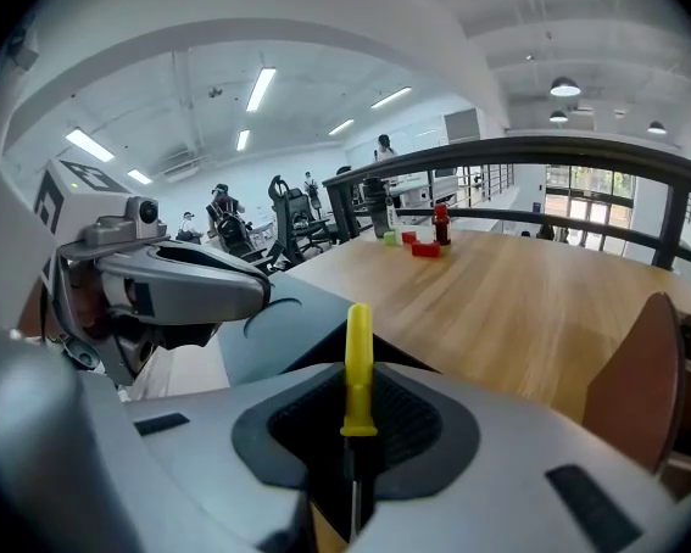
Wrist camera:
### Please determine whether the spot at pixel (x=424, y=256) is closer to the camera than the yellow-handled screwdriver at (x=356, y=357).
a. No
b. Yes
a

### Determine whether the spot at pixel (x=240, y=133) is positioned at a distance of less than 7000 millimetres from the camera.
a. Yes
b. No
a

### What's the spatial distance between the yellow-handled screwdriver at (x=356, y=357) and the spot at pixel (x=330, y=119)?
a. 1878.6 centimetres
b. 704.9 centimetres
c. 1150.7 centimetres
b

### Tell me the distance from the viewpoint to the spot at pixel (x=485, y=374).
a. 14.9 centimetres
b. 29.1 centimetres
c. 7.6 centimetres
a

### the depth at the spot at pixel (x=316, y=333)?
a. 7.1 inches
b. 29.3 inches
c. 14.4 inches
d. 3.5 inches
a

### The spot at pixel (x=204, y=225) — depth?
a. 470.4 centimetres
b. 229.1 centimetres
a

